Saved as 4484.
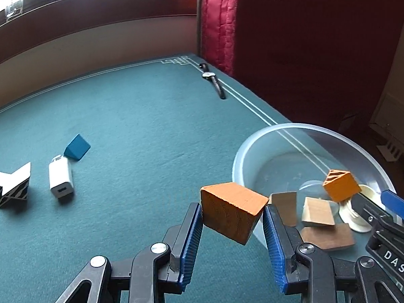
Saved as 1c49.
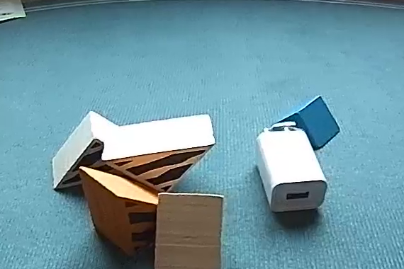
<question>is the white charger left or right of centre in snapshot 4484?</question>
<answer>Left</answer>
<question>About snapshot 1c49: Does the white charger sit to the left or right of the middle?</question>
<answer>Right</answer>
